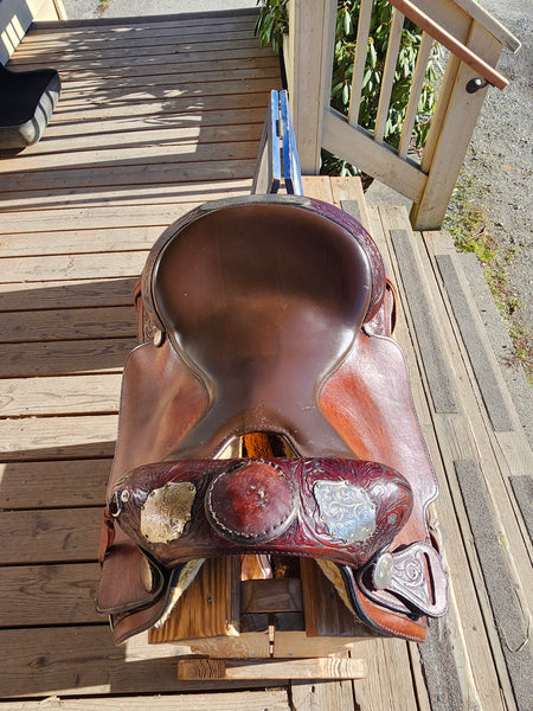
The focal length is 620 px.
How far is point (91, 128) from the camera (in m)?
2.312
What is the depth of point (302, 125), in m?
1.773
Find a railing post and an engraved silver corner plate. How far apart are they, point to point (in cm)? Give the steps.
Railing post: pixel (453, 135), depth ≈ 178.6 cm
Engraved silver corner plate: pixel (345, 510), depth ≈ 70.2 cm
Difference across the image ≈ 92.3 cm
Depth difference = 178.6 − 70.2 = 108.4 cm
Distance = √(difference across the image² + depth difference²) = √(92.3² + 108.4²) = 142.4 cm
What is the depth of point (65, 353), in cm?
159.9
